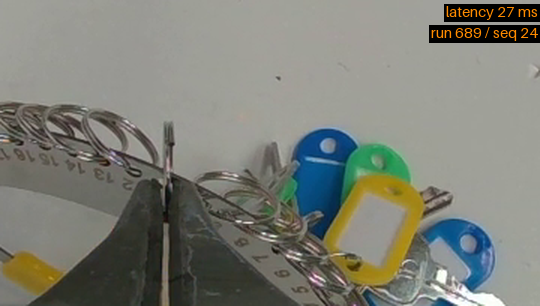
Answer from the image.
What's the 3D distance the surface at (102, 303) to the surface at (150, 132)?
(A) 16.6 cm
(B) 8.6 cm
(A) 16.6 cm
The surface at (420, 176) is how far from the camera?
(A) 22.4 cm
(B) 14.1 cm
(A) 22.4 cm
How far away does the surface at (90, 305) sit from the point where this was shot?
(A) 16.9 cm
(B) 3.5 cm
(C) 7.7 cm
(C) 7.7 cm
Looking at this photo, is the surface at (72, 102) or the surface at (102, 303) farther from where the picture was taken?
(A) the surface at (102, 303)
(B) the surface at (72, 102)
(B) the surface at (72, 102)
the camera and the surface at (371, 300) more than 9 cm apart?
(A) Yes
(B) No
(A) Yes
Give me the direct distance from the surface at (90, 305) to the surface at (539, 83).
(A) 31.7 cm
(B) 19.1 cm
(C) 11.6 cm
(B) 19.1 cm
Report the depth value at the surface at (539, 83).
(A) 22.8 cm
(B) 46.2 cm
(A) 22.8 cm
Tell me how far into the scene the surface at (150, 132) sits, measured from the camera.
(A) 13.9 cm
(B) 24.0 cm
(B) 24.0 cm
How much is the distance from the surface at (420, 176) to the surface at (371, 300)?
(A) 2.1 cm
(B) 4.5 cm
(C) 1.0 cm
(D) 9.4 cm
(B) 4.5 cm
